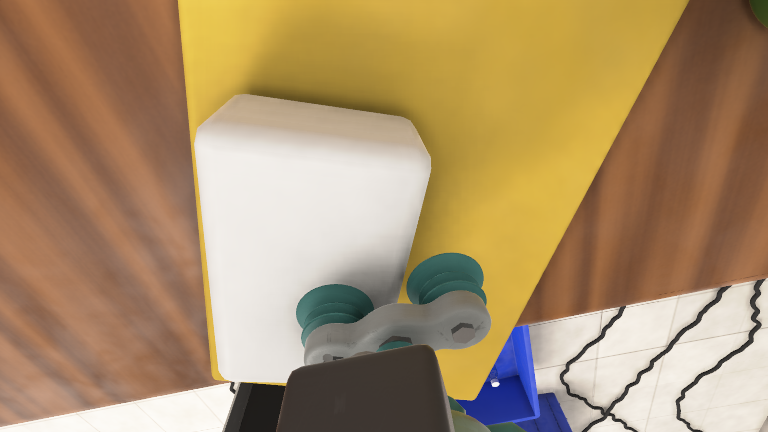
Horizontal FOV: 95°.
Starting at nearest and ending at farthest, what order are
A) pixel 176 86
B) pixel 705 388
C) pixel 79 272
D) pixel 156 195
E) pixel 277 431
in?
1. pixel 277 431
2. pixel 176 86
3. pixel 156 195
4. pixel 79 272
5. pixel 705 388

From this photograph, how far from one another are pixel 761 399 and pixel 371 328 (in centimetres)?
272.4

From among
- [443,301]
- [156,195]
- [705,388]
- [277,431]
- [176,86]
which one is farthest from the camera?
[705,388]

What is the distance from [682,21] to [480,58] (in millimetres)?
90

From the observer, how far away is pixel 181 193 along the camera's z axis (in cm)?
18.8

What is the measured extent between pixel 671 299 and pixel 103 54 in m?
1.841

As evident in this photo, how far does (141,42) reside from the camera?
15.1cm

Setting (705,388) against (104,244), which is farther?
(705,388)

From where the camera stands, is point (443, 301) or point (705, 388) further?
point (705, 388)

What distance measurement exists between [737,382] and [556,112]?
2432 mm

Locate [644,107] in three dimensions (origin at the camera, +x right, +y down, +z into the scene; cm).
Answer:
(12.6, -5.3, 17.3)

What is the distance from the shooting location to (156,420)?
1.725 metres

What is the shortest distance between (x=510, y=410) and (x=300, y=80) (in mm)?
1715

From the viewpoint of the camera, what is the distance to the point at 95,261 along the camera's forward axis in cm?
20.8

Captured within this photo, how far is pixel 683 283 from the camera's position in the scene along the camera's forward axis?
0.234 m

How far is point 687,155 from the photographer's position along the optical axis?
0.187m

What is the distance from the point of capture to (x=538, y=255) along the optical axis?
0.672ft

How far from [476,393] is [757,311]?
1894 millimetres

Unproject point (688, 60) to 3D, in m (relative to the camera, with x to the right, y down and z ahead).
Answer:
(0.139, -0.071, 0.162)

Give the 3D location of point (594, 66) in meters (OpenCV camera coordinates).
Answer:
(0.090, -0.064, 0.153)

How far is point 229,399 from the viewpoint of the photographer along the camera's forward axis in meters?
1.660

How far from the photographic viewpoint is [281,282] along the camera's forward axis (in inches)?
5.52

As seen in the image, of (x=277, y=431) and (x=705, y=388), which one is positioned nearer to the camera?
(x=277, y=431)
